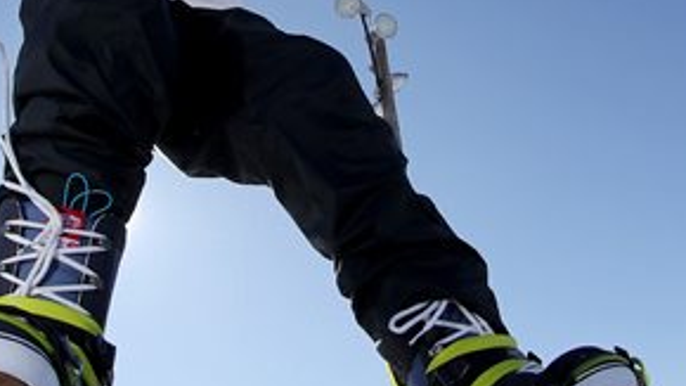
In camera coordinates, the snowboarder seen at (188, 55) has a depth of 179 centimetres.
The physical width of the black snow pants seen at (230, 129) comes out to 38 centimetres.
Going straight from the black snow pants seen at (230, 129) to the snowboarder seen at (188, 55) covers 16 centimetres.
